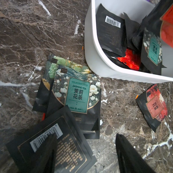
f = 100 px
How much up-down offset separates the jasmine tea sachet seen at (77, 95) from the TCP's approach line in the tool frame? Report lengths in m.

0.004 meters up

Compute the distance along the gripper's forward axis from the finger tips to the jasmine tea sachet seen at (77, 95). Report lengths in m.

About 0.066 meters

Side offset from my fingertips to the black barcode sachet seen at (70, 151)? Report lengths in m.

0.024 meters to the left

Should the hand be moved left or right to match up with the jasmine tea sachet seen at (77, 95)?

Left

